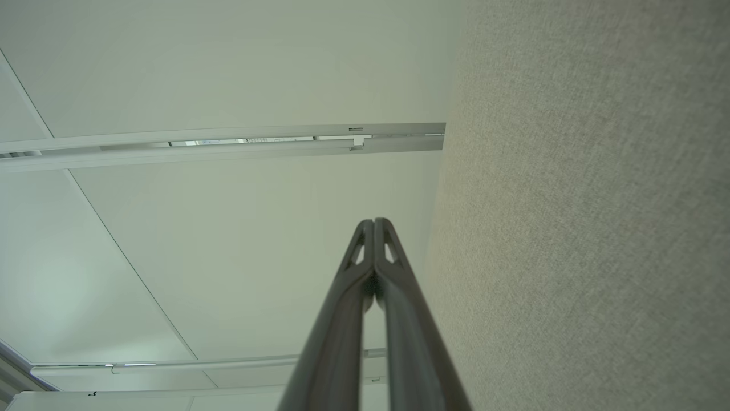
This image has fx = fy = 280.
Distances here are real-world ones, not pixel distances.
[INFO] distance between the spot at <344, 152> and the spot at <322, 254>: 13.9 inches.
[INFO] camera proximity the spot at <344, 152> vs the spot at <544, 183>: The spot at <544, 183>.
[INFO] straight-line distance the spot at <544, 183> to the spot at <312, 158>: 23.7 inches.
